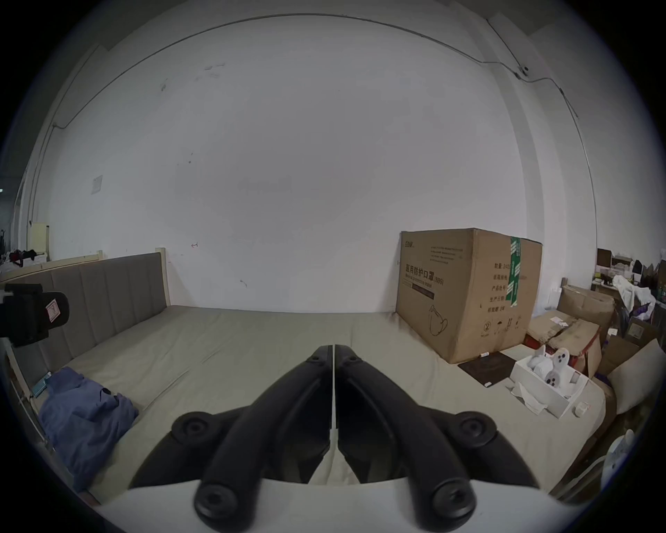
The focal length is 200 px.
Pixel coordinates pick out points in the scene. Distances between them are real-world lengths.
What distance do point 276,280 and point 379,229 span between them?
667 mm

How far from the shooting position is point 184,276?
3.391 ft

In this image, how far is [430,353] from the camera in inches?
26.71

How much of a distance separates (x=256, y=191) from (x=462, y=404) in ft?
4.277

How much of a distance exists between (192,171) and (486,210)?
2070mm

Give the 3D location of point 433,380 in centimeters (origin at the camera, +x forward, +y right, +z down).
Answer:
(50.9, 32.2, 36.2)

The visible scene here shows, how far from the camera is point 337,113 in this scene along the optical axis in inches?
38.63

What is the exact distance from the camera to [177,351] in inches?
21.86

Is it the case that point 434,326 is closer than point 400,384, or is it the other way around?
point 400,384

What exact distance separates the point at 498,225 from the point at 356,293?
128.4 cm

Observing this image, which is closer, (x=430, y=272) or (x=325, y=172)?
(x=430, y=272)

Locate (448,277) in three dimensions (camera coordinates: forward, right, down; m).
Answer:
(0.674, 0.445, 0.040)

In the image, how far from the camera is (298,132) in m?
0.985

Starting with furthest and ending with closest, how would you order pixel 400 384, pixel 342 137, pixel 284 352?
pixel 342 137, pixel 284 352, pixel 400 384

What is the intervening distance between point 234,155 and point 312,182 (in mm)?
521

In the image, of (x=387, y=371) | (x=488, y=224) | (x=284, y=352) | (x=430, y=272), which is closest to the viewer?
(x=387, y=371)

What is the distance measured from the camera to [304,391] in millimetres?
67

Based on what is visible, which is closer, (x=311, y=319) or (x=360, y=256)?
(x=311, y=319)

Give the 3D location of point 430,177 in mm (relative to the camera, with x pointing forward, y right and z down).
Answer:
(1089, 633, -574)

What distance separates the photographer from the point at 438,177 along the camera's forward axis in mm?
1090

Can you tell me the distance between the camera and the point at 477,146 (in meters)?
1.067

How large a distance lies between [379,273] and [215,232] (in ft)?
3.325

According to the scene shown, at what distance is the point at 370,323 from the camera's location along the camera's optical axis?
38.84 inches
